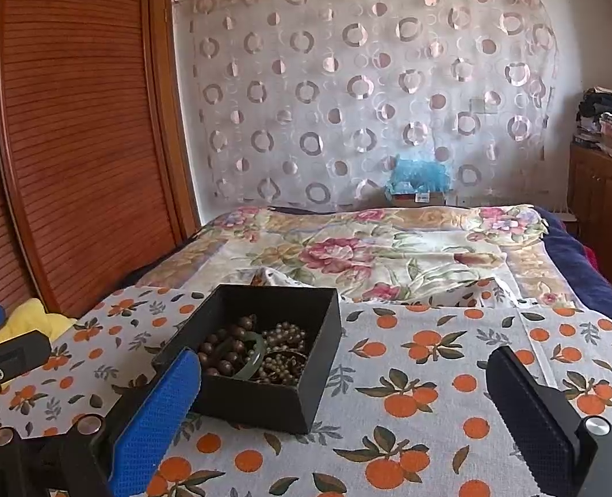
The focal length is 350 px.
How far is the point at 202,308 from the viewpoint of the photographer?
33.2 cm

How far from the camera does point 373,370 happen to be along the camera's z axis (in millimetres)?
298

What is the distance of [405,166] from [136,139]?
1.491 meters

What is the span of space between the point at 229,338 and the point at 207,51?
224.8 cm

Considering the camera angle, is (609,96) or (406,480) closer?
(406,480)

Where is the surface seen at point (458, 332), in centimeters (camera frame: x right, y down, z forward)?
(14.9, 8.4, 32.0)

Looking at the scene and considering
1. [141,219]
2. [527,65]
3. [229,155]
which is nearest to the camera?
[141,219]

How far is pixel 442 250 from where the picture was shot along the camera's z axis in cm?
111.2

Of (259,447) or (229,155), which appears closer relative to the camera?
(259,447)

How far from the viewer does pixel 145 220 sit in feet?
4.159

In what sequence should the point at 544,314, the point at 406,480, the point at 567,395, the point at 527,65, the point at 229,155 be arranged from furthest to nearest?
the point at 229,155 > the point at 527,65 > the point at 544,314 > the point at 567,395 > the point at 406,480

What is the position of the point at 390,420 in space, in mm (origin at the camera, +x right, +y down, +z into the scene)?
(62, 132, 244)

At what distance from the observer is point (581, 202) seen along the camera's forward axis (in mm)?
1587

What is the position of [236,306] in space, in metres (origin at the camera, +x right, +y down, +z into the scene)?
(-0.073, 0.060, 0.362)

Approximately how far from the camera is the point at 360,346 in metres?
0.331

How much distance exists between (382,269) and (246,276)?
43.3 centimetres

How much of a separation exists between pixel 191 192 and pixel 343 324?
2257 millimetres

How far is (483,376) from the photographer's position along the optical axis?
26.1 centimetres

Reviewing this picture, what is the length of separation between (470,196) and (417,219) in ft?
2.768

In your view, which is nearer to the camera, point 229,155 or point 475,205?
point 475,205

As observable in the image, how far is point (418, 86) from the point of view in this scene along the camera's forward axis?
1.819 m

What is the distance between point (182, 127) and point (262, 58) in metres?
0.722

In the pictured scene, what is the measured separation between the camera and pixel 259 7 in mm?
1825
